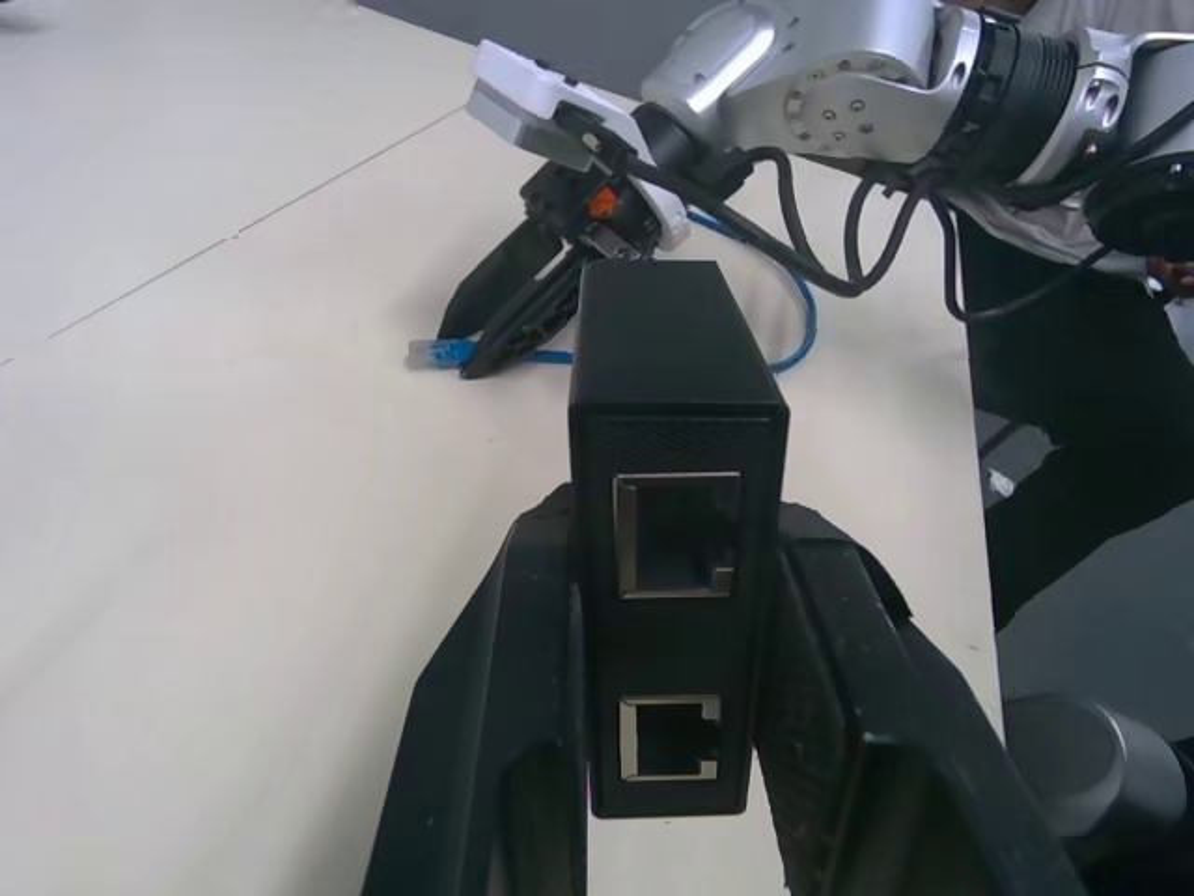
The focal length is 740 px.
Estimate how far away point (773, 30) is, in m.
0.292
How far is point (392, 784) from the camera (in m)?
0.059
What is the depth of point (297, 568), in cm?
23.7
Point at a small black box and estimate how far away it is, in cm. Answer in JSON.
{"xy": [672, 542], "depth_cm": 7.2}
